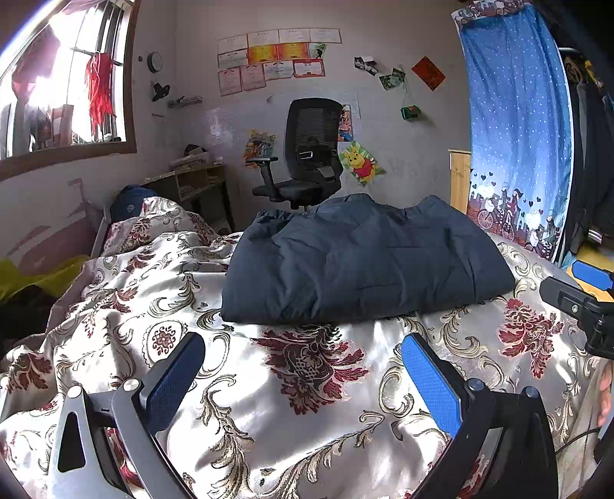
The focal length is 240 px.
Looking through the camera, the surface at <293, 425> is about 19cm away.
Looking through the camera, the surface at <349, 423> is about 21cm away.
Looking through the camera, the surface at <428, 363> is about 8cm away.
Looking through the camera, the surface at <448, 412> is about 6cm away.
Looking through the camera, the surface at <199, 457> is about 13cm away.
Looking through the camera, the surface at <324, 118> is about 115cm away.
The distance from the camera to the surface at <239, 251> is 38cm.
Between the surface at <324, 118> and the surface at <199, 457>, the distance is 144cm.
